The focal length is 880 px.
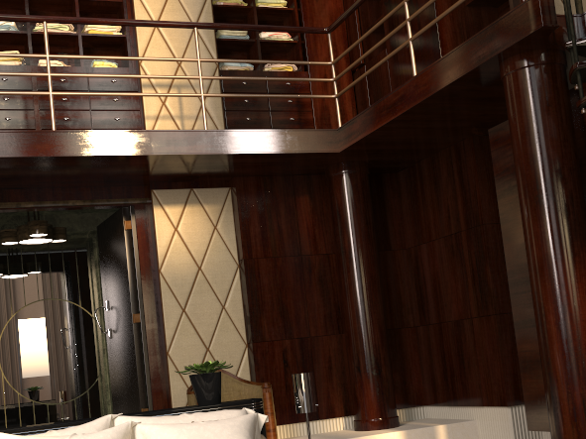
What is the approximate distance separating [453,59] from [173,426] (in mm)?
2603

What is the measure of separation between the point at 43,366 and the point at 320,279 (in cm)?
275

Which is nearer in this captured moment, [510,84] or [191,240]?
[510,84]

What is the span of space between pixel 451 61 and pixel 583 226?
1.15 m

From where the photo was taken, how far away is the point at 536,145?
172 inches

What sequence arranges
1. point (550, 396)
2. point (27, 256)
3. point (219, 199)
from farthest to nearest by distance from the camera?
1. point (27, 256)
2. point (219, 199)
3. point (550, 396)

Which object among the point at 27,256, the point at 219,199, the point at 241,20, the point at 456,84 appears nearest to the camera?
the point at 456,84

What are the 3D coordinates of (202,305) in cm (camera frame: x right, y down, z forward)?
(-65, 62, 627)

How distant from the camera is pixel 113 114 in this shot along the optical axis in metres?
6.37

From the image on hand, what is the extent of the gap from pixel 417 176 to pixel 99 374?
3362 mm

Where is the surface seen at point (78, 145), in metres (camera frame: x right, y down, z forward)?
(-1.31, -0.45, 5.41)

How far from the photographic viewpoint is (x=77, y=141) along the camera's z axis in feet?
17.8

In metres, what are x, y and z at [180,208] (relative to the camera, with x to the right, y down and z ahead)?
(-0.81, -0.08, 6.35)

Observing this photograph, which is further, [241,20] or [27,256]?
[27,256]

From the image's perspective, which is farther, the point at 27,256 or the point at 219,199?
the point at 27,256

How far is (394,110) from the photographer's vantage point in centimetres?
537

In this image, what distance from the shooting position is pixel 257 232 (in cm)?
644

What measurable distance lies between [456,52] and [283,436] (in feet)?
9.88

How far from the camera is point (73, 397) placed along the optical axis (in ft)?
25.1

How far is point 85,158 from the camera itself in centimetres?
546

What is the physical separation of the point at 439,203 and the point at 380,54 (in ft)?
4.10

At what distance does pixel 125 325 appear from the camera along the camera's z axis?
21.0 feet

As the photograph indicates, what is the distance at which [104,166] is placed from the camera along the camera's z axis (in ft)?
18.8
